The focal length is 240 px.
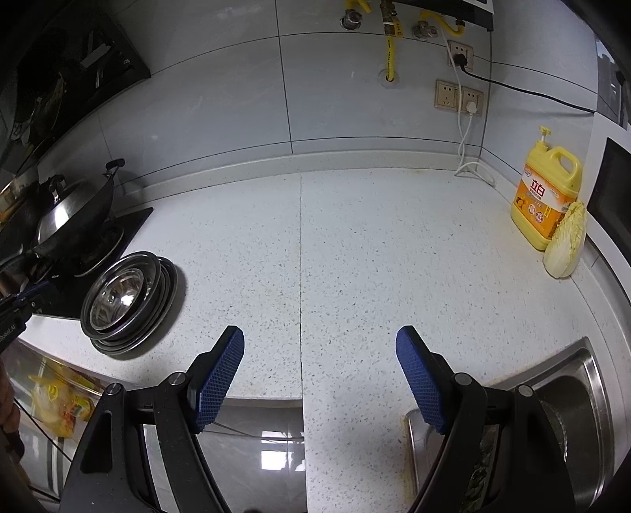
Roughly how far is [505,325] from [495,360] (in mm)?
60

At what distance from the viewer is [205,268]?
0.372 meters

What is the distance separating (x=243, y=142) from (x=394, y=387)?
614 millimetres

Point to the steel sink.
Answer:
(584, 399)

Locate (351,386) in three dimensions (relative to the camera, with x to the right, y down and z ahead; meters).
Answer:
(0.035, 0.125, 0.228)

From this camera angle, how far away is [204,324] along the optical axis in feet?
0.961

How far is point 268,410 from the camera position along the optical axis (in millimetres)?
227

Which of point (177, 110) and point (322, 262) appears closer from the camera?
point (322, 262)

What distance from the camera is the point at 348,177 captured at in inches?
22.34

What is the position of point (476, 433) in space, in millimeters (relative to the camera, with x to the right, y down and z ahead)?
(46, 48, 46)

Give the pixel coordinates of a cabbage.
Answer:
(566, 241)

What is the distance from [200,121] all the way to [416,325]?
2.119 ft

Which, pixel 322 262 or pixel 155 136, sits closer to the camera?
pixel 322 262

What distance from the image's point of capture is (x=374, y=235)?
0.399 metres

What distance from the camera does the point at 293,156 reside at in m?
0.578

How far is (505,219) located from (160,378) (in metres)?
0.700

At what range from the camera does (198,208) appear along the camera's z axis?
526mm

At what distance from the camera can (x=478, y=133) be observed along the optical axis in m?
0.521

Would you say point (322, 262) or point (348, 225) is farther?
point (348, 225)

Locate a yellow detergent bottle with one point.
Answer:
[546,197]
